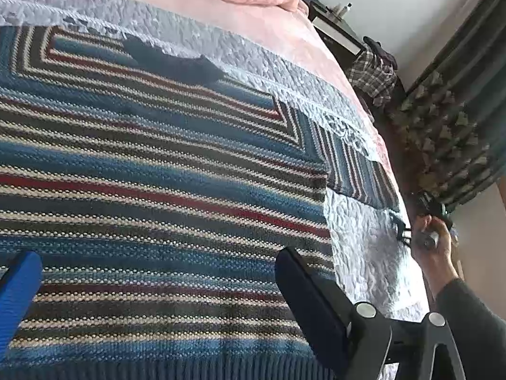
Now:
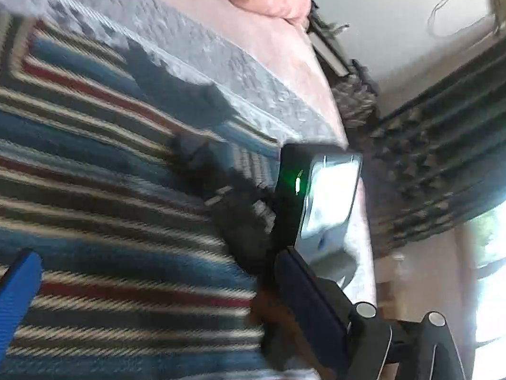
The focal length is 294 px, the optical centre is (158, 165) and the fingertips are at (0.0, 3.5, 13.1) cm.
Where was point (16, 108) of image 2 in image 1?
[46, 78]
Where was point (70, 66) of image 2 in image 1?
[82, 52]
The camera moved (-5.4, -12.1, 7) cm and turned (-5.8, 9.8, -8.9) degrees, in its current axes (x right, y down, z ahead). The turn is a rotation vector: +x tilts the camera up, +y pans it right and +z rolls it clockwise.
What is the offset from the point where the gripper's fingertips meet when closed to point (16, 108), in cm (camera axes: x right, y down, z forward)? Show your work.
In image 1: (46, 78)
Lens distortion: too large to triangulate
Depth by eye ≈ 23.4 cm
Right of the camera ≈ -12.5 cm
Down from the camera ≈ -5.1 cm
From the fingertips = (right, down, depth) - fingertips = (-12.5, -5.1, 23.4) - (0.0, 3.5, 13.1) = (-12.5, -8.6, 10.3) cm
Would closing now pinch that exact spot? no
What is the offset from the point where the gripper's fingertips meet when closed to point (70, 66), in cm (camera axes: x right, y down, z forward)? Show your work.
In image 1: (82, 52)
Lens distortion: too large to triangulate
Depth by eye ≈ 28.6 cm
Right of the camera ≈ -9.2 cm
Down from the camera ≈ -10.4 cm
From the fingertips = (right, down, depth) - fingertips = (-9.2, -10.4, 28.6) - (0.0, 3.5, 13.1) = (-9.2, -13.9, 15.5) cm
Would closing now pinch that exact spot? no
